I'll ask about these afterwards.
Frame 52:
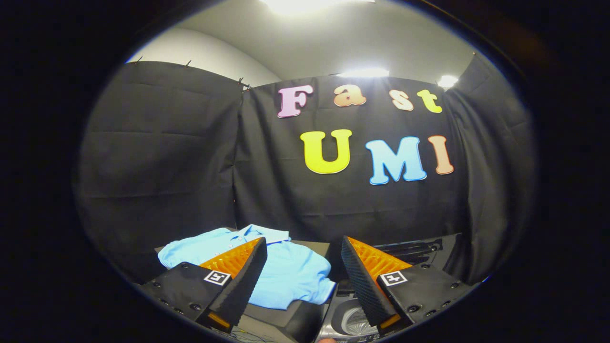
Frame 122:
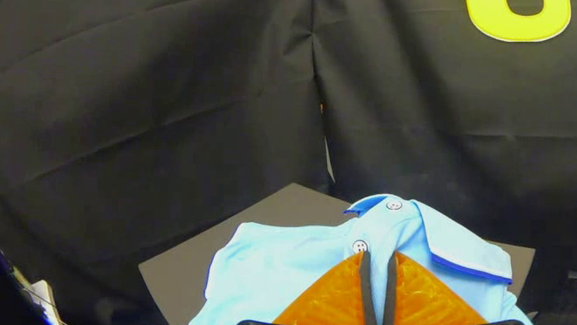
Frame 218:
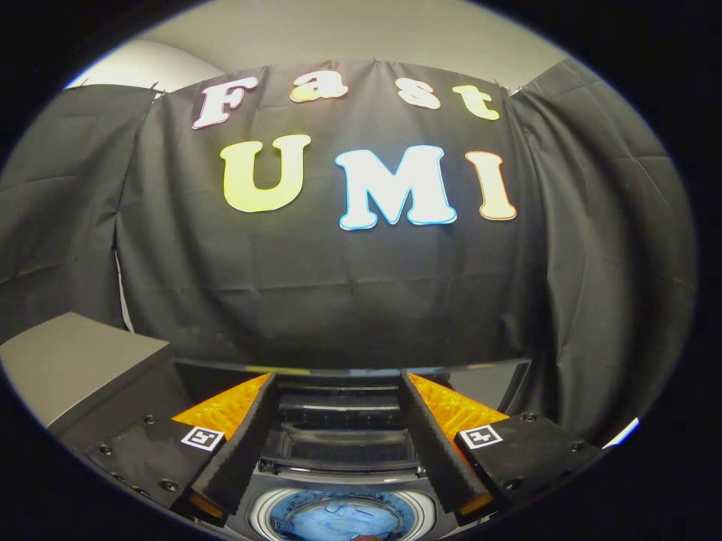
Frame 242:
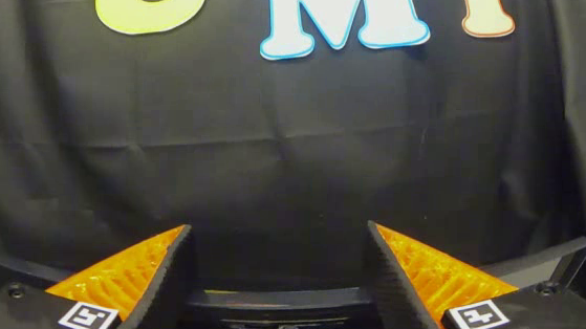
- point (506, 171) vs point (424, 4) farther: point (506, 171)
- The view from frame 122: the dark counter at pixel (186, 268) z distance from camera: 0.350 m
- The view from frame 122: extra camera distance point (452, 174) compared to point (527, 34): 0.323 m
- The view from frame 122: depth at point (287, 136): 0.955 m
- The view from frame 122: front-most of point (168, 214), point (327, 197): point (327, 197)
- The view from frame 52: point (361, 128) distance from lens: 0.907 m
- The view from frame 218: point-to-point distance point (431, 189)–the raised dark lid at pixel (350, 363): 0.691 m
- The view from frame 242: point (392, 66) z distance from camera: 0.642 m
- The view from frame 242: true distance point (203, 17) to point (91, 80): 0.312 m
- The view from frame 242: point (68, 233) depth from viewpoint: 0.742 m
